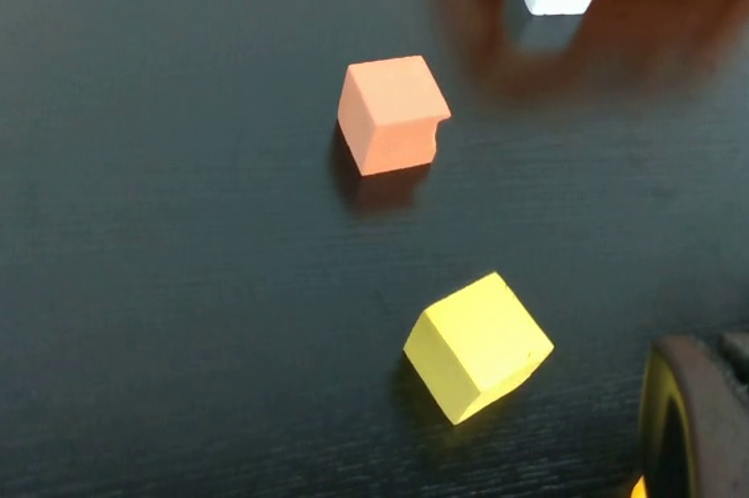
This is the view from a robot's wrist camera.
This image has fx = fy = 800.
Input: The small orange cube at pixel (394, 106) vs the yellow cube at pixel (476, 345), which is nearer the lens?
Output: the yellow cube
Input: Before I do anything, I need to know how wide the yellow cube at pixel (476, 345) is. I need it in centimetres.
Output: 4.9 centimetres
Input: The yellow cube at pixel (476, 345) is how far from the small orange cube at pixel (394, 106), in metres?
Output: 0.116 metres
